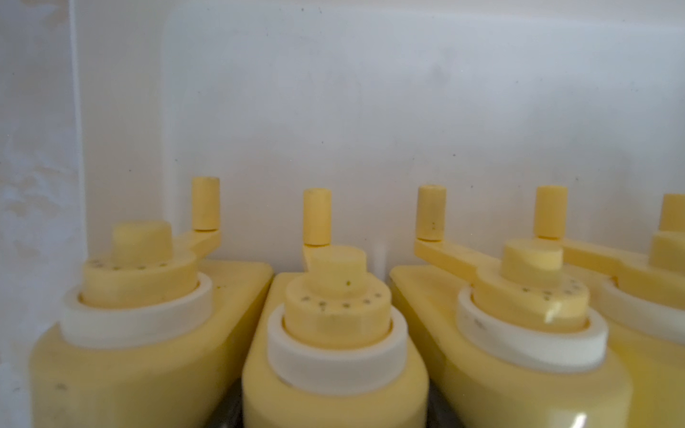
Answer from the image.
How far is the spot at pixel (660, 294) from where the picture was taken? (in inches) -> The spot at pixel (660, 294) sits about 3.3 in away.
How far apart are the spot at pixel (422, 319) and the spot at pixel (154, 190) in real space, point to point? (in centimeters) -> Estimated: 11.8 cm.
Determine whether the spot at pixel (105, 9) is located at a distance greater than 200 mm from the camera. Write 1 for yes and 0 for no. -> 0
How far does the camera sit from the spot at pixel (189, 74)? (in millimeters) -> I'd estimate 138 mm.
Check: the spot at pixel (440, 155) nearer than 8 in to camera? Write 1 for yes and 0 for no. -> 1
